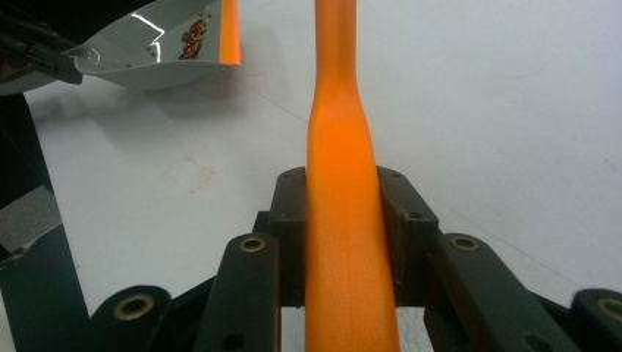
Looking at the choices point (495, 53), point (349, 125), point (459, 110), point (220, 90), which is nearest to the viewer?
point (349, 125)

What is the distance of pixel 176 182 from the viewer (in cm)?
25.6

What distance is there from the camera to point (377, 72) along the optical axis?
0.979 ft

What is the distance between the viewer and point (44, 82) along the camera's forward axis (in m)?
0.32

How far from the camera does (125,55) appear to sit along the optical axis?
34.4 cm

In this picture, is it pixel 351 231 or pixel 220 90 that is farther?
pixel 220 90

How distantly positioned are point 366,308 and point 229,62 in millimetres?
234

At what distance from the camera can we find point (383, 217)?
88mm

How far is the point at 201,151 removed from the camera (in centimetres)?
27.5

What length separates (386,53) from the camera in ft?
1.04

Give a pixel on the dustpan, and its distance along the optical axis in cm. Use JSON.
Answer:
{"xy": [162, 44], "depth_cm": 35.7}

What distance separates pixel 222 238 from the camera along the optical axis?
21.1 centimetres

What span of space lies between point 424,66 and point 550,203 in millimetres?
162

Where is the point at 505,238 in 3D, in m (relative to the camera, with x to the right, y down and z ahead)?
(0.107, 0.034, 0.173)

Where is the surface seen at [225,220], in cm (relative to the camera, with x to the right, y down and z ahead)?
(-5.8, 3.0, 22.0)

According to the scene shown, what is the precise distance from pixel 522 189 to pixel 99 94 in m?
0.44

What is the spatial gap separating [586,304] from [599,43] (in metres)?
0.31

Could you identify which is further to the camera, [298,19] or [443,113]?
[298,19]
